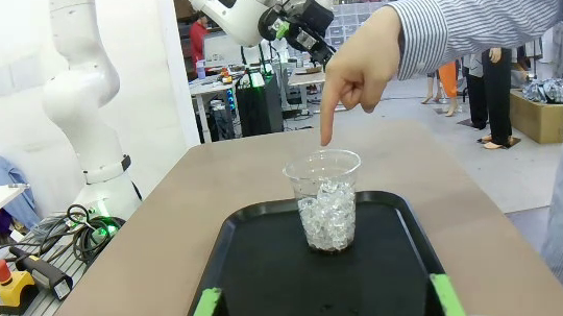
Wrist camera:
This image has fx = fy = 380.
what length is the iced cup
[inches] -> about 4.5in
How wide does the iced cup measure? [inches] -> about 2.6in
